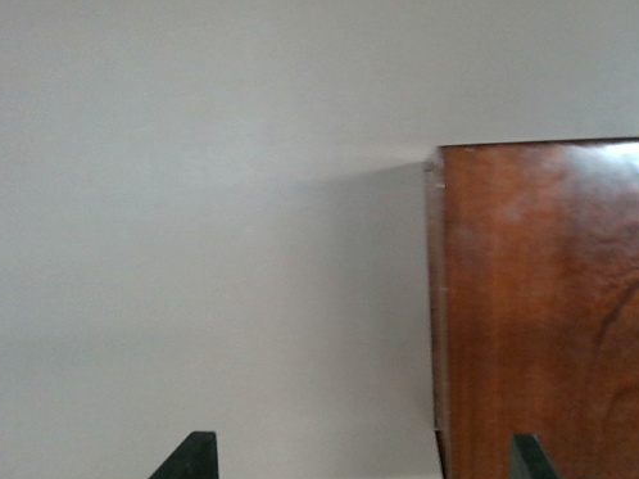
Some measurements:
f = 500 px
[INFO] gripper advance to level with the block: 24 centimetres
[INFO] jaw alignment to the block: 17 centimetres right; 5 centimetres up
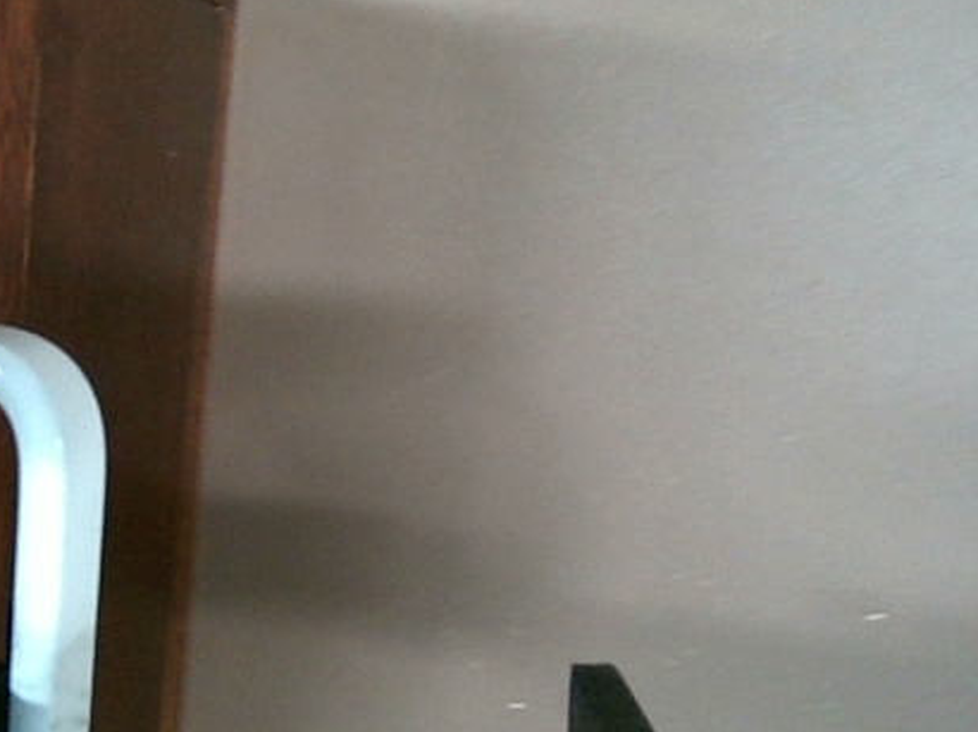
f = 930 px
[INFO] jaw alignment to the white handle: 4 centimetres left; 6 centimetres up
